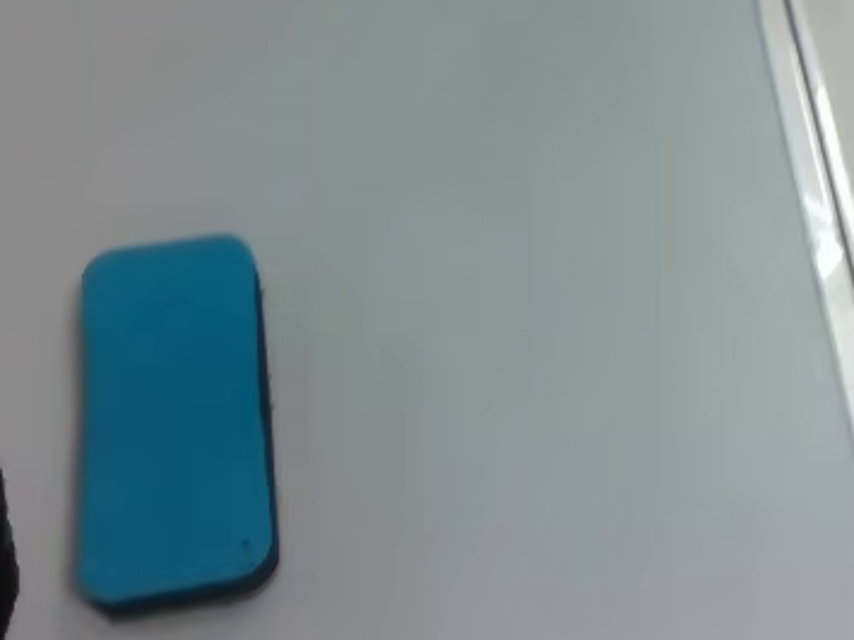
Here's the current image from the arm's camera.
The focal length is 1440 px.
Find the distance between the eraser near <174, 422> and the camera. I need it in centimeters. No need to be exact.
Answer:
44 centimeters.
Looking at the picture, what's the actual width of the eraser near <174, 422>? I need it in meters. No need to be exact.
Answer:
0.06 meters.
